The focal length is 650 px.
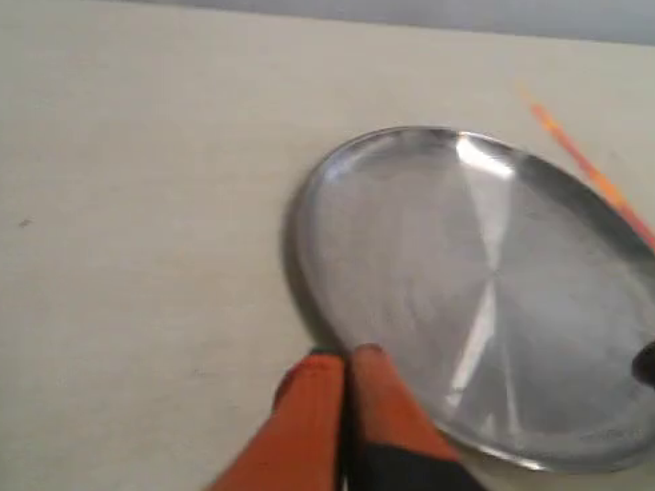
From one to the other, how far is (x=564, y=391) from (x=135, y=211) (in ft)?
0.875

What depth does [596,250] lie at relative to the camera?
0.462m

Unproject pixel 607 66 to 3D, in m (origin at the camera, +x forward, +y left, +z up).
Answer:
(0.686, -0.296, 0.190)

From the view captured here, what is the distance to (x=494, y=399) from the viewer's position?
357 millimetres

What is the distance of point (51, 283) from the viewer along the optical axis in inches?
13.43

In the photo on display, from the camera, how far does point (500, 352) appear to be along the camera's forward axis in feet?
1.254

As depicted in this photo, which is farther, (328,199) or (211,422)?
(328,199)

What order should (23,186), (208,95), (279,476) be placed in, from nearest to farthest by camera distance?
(279,476)
(23,186)
(208,95)

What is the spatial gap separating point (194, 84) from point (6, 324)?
22.6 cm

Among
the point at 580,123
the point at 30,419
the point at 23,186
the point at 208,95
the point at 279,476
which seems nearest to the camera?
the point at 279,476

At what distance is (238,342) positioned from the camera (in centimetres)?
34.9

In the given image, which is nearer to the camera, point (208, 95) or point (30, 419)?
point (30, 419)

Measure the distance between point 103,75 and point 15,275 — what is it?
0.578ft

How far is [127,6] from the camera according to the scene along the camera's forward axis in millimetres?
513

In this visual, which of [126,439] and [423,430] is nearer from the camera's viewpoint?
[423,430]

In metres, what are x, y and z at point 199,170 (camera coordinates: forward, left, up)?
(0.423, 0.082, 0.049)

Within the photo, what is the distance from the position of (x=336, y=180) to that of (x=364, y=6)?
0.360 metres

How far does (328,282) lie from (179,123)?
0.518 feet

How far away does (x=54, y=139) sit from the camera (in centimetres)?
40.4

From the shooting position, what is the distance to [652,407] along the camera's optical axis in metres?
0.375

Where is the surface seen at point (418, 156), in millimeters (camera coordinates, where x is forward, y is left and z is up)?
(486, -68, 66)

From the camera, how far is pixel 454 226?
449mm

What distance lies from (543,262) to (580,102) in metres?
0.249
